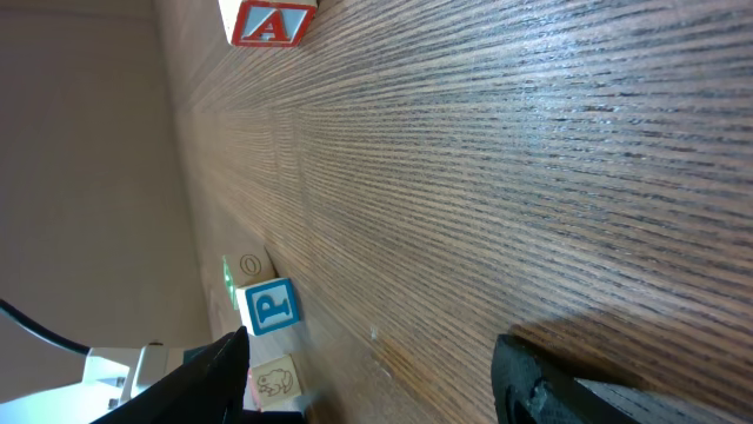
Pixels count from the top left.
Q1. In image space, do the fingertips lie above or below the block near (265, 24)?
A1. below

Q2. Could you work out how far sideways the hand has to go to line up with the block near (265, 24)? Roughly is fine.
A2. left: 4 centimetres

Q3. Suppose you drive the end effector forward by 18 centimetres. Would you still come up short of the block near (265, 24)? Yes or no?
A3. no

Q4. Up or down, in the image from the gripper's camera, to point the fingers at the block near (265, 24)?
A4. up

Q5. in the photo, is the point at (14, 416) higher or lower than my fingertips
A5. lower

